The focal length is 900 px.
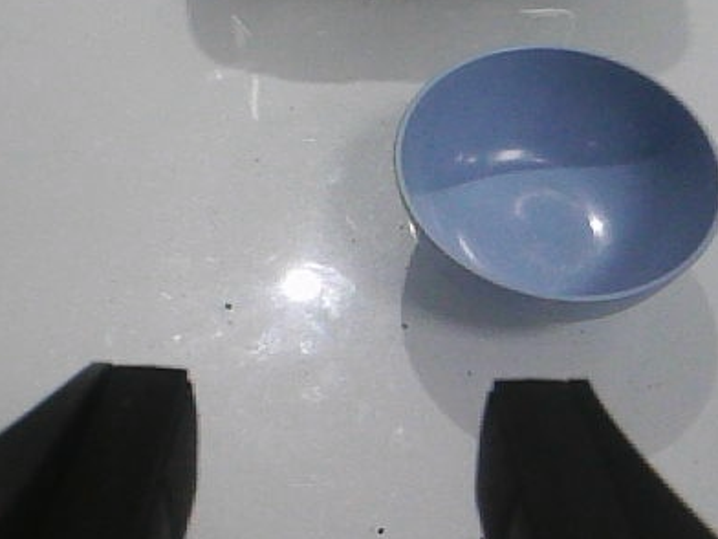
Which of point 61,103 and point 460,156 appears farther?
point 61,103

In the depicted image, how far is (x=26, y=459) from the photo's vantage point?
90mm

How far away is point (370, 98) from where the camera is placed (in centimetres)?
46.7

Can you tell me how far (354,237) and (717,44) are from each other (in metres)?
0.234

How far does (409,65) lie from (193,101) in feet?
0.384

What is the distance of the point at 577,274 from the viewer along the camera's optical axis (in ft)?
1.324

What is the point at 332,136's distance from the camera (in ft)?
1.485

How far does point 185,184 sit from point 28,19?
0.153m

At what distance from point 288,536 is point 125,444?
25.9cm

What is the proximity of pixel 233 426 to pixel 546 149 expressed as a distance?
19.6 cm

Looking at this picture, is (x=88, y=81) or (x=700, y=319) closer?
(x=700, y=319)

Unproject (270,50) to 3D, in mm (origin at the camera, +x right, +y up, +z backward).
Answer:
(-48, 119, -484)

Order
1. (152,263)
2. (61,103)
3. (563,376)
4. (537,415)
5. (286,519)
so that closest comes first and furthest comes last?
(537,415) → (286,519) → (563,376) → (152,263) → (61,103)

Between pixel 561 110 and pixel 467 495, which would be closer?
pixel 467 495

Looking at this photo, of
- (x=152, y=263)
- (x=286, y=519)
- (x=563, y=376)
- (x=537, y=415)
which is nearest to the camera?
(x=537, y=415)

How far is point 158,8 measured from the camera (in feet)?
1.644

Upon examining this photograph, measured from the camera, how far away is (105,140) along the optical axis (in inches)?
17.68

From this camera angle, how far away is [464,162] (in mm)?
426

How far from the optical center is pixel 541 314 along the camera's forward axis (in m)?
0.364

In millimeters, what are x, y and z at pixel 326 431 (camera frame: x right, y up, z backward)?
(-13, -66, -368)

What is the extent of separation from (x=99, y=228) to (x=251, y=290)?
0.265 ft

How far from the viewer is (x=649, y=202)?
15.91 inches

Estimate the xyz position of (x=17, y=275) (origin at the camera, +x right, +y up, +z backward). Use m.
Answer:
(-0.154, -0.003, -0.406)
